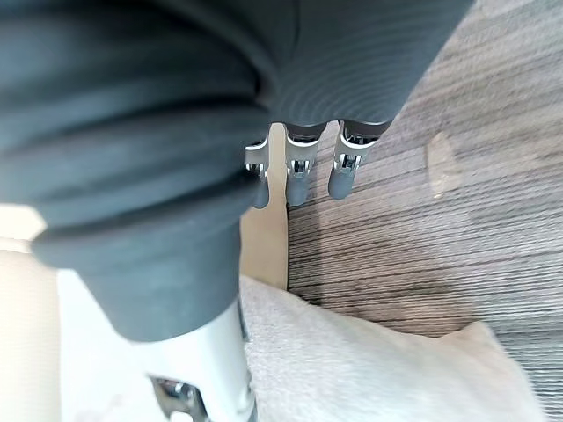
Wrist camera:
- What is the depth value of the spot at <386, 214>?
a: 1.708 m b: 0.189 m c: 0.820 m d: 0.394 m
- d
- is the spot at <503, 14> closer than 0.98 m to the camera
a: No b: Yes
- b
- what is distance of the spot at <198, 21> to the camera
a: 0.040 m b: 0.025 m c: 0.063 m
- a
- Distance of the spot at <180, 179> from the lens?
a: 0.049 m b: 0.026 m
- a
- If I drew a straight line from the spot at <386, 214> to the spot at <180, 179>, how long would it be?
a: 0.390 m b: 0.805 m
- a
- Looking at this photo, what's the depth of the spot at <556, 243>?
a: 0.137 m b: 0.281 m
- b
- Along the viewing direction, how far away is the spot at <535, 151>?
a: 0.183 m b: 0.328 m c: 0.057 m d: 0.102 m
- b
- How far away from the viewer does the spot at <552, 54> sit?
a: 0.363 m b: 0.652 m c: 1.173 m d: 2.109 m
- a
